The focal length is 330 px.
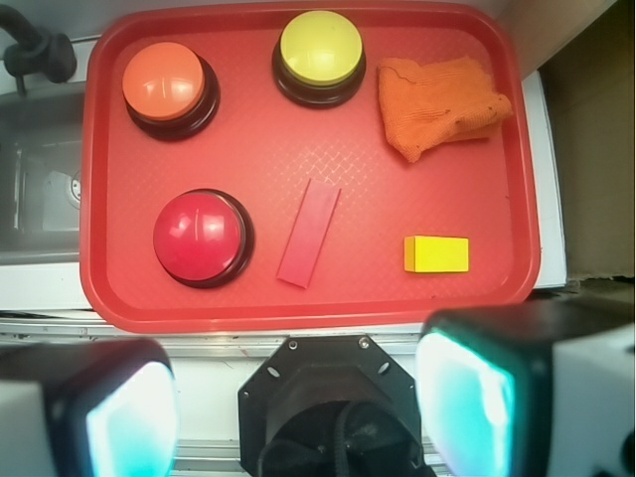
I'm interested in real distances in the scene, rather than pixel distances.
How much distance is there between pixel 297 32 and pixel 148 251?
0.24 meters

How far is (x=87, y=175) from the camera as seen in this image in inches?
11.29

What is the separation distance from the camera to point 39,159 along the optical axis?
30.4 centimetres

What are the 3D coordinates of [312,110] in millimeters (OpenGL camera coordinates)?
(10, 126, -310)

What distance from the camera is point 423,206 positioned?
11.97 inches

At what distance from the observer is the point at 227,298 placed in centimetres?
29.5

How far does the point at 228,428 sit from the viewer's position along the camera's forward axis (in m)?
0.28

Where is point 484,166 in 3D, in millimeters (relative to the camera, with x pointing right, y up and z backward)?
(176, 74, -309)

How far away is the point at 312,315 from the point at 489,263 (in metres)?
0.17

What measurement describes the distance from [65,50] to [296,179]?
0.27 metres

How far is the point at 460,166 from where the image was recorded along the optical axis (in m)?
0.31

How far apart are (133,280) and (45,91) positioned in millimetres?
218

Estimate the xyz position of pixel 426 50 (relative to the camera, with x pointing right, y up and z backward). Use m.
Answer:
(0.125, 0.194, -0.317)

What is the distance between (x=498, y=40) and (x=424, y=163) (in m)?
0.15

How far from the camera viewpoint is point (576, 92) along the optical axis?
294mm

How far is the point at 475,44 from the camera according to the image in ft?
1.05

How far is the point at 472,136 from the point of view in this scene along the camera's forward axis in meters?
0.29

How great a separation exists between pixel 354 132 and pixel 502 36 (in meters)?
0.18
